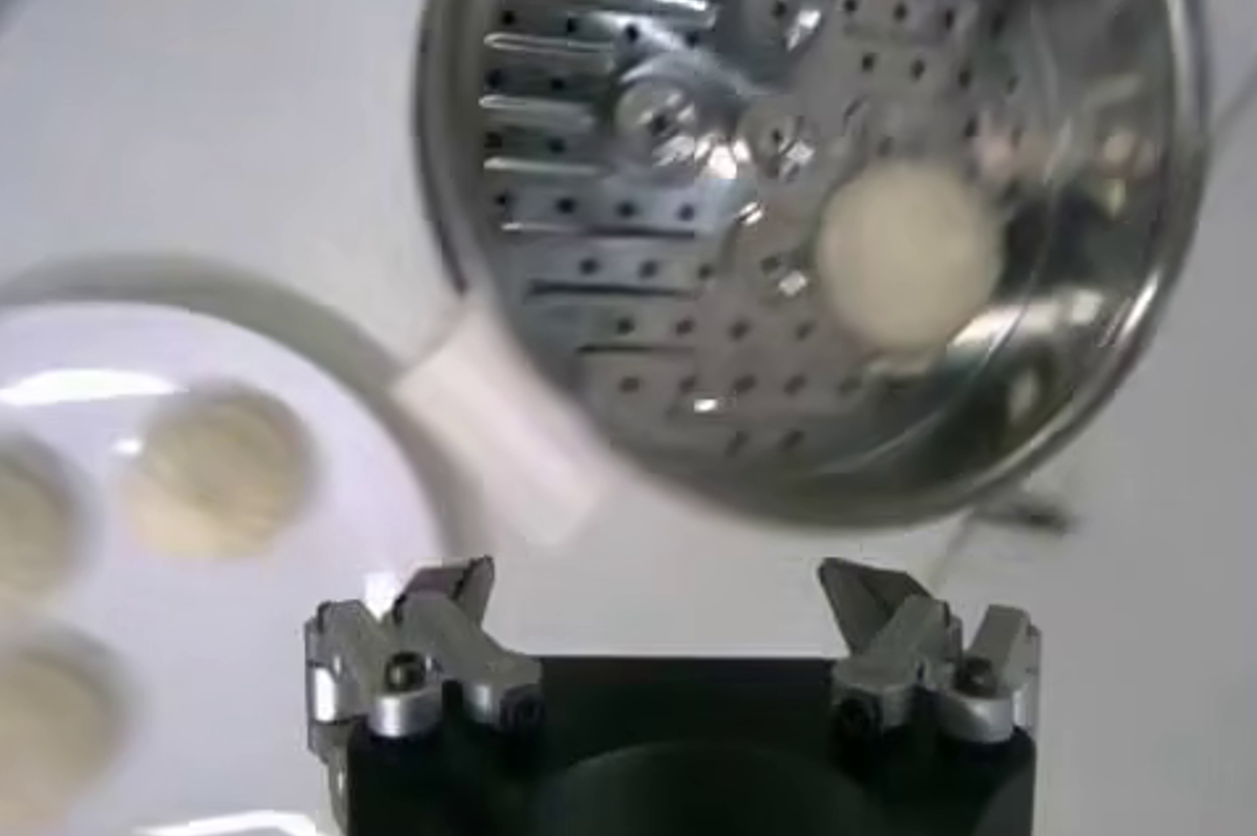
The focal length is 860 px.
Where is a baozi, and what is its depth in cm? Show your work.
Location: (905, 248)
Edge pixels: (840, 318), (972, 186)
Span in the image = √((972 − 840)² + (318 − 186)²) = 187 px
Physical span ≈ 7.3 cm
Distance from the camera = focal length × physical span / span in the image = 860 × 7.3 / 187 = 33.6 cm
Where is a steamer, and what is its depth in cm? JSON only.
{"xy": [637, 201], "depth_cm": 34.8}
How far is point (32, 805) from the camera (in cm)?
41.7
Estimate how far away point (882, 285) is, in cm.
35.4
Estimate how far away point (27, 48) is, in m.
0.415
